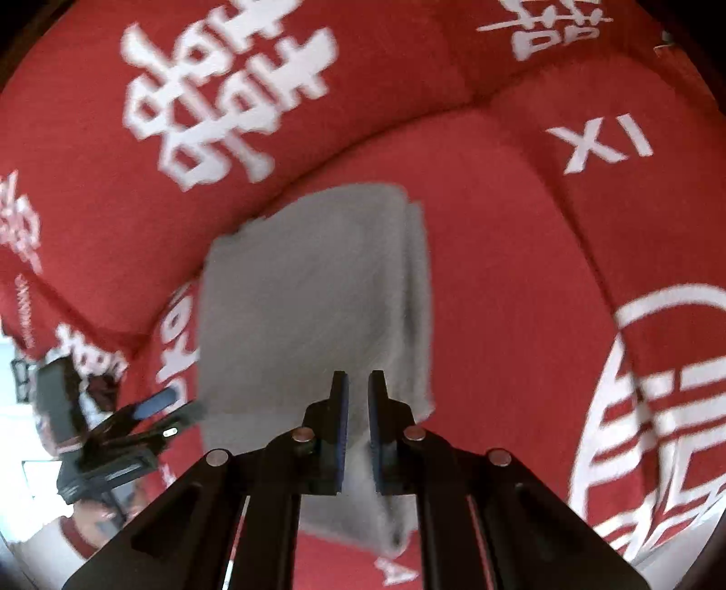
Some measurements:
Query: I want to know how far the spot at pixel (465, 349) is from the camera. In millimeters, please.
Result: 155 millimeters
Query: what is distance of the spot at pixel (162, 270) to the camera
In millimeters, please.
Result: 324 millimeters
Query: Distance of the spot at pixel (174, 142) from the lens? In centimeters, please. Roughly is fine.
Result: 18 centimeters
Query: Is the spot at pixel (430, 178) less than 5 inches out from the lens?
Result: no
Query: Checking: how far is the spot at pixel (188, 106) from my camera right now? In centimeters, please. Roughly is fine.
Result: 16 centimeters
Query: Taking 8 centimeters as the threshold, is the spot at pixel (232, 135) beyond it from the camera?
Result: yes
